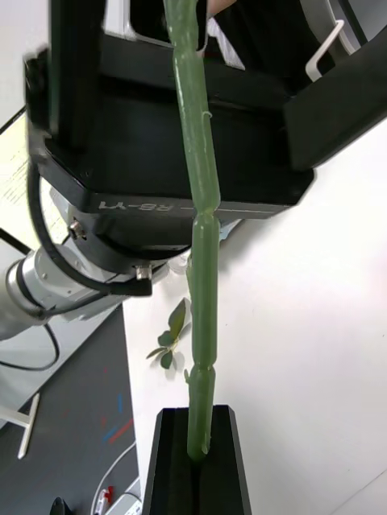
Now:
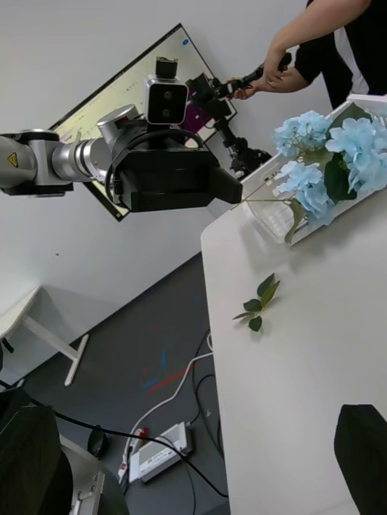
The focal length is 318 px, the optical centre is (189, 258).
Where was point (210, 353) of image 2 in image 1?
hidden
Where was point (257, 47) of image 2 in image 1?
hidden
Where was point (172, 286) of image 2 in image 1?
[119, 322]
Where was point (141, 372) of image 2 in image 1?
[99, 423]
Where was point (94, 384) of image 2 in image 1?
[51, 449]
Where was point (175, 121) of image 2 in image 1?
moved
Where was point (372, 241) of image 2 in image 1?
[267, 248]
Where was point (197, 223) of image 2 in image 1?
hidden
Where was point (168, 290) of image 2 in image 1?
[115, 327]
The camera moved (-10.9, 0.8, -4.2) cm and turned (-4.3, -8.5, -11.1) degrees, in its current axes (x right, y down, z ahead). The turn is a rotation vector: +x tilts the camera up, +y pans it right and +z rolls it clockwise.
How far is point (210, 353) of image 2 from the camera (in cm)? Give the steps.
Same point in image 1: hidden, so can't triangulate
Depth ≈ 180.3 cm
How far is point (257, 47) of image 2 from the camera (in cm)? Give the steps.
Same point in image 1: hidden, so can't triangulate
Depth ≈ 214.5 cm
